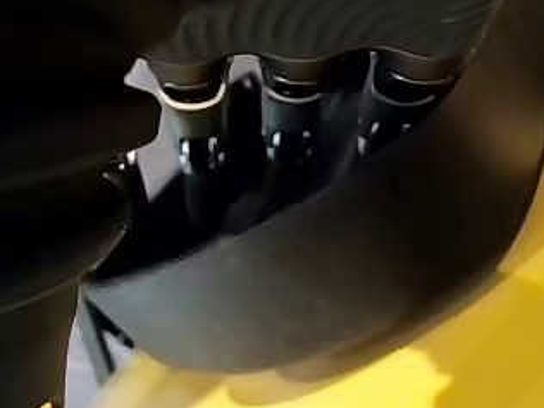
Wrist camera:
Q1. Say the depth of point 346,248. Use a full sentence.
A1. The distance between the camera and point 346,248 comes out to 12.8 centimeters.

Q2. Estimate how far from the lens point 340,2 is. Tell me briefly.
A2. The z-distance from the camera to point 340,2 is 8.5 centimeters.

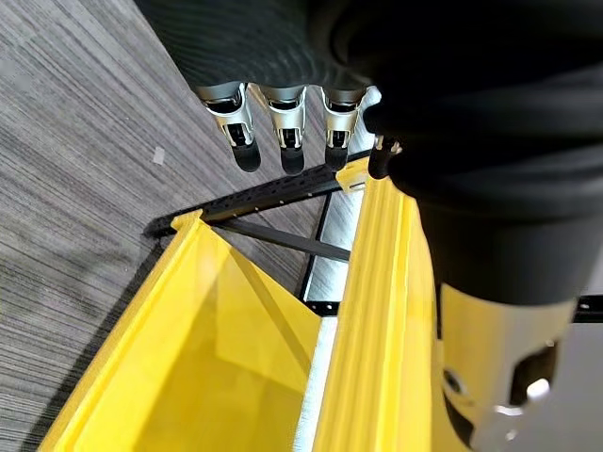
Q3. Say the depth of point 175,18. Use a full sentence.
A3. The distance between the camera and point 175,18 comes out to 6.8 centimeters.

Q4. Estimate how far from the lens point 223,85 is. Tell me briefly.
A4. The z-distance from the camera to point 223,85 is 9.8 centimeters.

